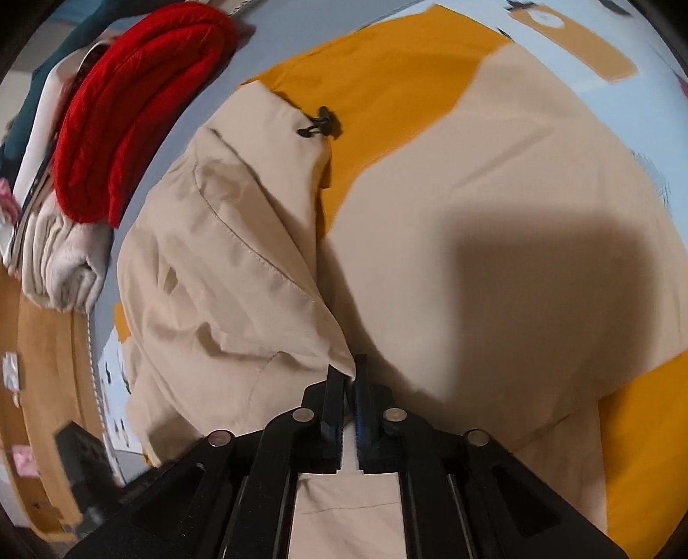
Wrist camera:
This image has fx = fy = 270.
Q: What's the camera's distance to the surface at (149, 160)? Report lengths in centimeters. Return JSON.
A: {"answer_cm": 43.6}
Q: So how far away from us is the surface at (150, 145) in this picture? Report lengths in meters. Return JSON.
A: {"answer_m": 0.407}
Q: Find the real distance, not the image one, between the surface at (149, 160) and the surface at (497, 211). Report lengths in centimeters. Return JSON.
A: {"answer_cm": 64.1}
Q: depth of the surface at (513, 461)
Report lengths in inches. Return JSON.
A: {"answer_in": 2.0}
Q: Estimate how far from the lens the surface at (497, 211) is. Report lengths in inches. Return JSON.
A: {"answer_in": 3.9}
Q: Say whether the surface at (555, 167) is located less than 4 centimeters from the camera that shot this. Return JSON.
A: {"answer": false}
